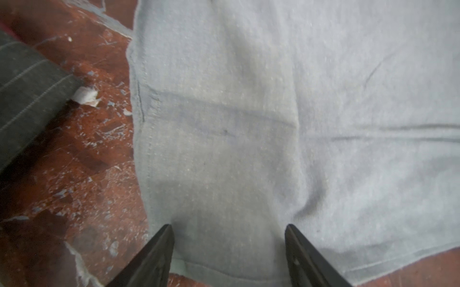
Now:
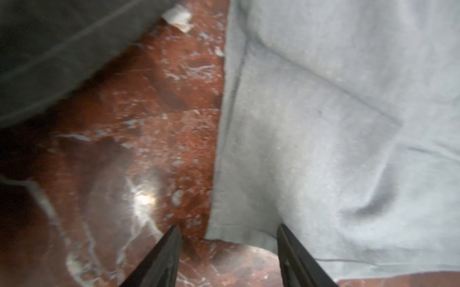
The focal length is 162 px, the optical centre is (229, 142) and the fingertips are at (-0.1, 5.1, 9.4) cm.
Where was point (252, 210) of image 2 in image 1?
[186, 243]
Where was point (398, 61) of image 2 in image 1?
[263, 76]
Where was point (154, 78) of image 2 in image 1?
[75, 150]
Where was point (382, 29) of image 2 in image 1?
[241, 55]
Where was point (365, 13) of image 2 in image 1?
[228, 46]
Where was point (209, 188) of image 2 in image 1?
[142, 232]
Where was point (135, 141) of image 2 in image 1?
[68, 208]
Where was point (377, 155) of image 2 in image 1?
[284, 157]
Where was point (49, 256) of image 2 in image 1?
out of view
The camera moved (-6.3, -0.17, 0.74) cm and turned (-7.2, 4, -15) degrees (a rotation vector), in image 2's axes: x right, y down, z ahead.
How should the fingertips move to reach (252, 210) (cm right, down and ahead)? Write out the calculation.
Match in image 1: (186, 243)
Lens distortion: small
Corrected for the turn = (186, 243) rotated by (7.2, -4, 15) degrees = (155, 204)
Disparity in x = 155 − 252 = -97 px
Pixels from centre = 155 − 229 = -74 px
Depth = (focal length × move right − pixels from centre × move ahead) / disparity = (162 × (-6.3) − (-74) × 0.74) / (-97) = (-1020.6 − (-54.76)) / (-97) = -965.84 / (-97) = 10.0 cm
Right of the camera ≈ 1.5 cm
Down from the camera ≈ 3.9 cm
From the fingertips = (right, down, depth) − fingertips = (1.5, 3.9, 10.0) − (-0.1, 5.1, 9.4) = (1.6, -1.2, 0.6) cm
Is that point where the fingertips would close? maybe
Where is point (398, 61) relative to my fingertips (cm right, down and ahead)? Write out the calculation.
Match in image 1: (263, 76)
Lens distortion: small
Corrected for the turn = (263, 76) rotated by (7.2, -4, 15) degrees = (272, 63)
Disparity in x = 272 − 398 = -126 px
Pixels from centre = 272 − 229 = 43 px
Depth = (focal length × move right − pixels from centre × move ahead) / disparity = (162 × (-6.3) − 43 × 0.74) / (-126) = (-1020.6 − 31.82) / (-126) = -1052.42 / (-126) = 8.4 cm
Right of the camera ≈ 8.8 cm
Down from the camera ≈ -4.0 cm
From the fingertips = (right, down, depth) − fingertips = (8.8, -4.0, 8.4) − (-0.1, 5.1, 9.4) = (8.9, -9.1, -1.0) cm
Is that point where the fingertips would close? no
